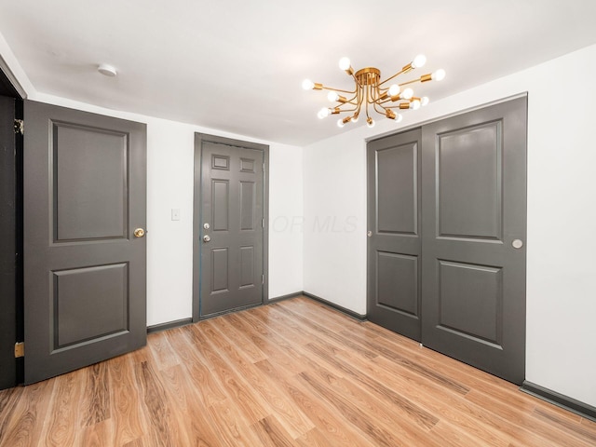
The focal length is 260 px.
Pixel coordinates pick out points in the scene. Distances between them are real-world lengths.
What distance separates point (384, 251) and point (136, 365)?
2.56 metres

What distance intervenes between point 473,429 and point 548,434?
40 cm

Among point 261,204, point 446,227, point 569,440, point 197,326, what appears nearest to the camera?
point 569,440

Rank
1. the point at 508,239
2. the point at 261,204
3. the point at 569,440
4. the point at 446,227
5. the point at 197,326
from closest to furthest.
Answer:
the point at 569,440 < the point at 508,239 < the point at 446,227 < the point at 197,326 < the point at 261,204

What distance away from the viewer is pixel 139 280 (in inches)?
94.2

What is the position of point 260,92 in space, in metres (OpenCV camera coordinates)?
(-0.32, -1.11, 2.23)

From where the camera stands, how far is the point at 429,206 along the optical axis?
8.01 feet

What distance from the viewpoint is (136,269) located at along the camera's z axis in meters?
2.38

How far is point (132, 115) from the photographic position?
8.80ft

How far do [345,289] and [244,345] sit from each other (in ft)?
4.67

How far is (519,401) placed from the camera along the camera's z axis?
69.1 inches

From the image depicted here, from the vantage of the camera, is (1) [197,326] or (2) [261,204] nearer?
(1) [197,326]

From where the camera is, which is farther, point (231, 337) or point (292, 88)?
point (231, 337)

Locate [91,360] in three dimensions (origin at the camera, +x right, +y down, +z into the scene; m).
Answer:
(-1.69, 1.13, 2.16)

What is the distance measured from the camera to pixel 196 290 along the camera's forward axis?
306 centimetres

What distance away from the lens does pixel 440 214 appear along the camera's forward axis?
2.39 meters

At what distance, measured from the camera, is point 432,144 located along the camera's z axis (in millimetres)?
2404

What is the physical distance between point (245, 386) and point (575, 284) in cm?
231

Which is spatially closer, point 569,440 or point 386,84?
point 569,440

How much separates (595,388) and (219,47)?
3.13m

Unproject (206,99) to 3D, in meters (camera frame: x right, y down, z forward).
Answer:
(-0.82, -1.11, 2.35)

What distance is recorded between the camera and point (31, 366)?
1.91 meters

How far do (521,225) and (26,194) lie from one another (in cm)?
359
